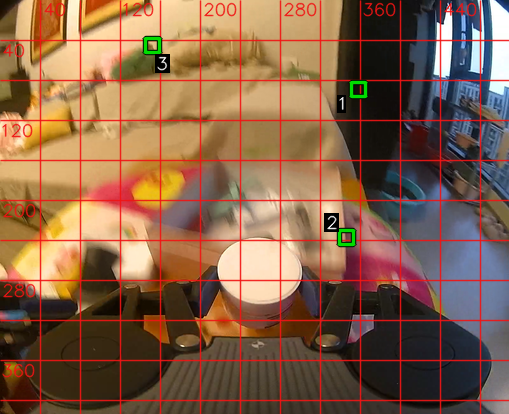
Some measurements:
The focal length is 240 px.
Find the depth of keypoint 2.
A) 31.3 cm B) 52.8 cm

A

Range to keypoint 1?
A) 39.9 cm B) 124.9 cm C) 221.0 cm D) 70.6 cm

D

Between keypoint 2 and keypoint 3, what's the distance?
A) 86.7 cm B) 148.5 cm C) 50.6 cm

B

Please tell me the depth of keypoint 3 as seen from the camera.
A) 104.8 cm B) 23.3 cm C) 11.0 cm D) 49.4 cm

A

